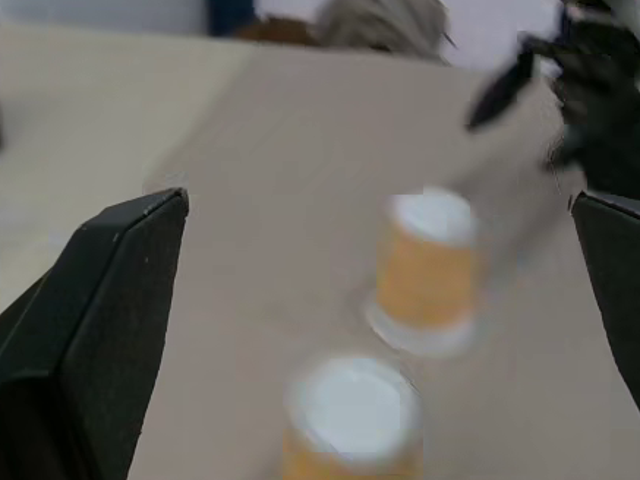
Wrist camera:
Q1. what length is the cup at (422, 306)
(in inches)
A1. 3.9 inches

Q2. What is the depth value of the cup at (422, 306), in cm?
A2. 33.6 centimetres

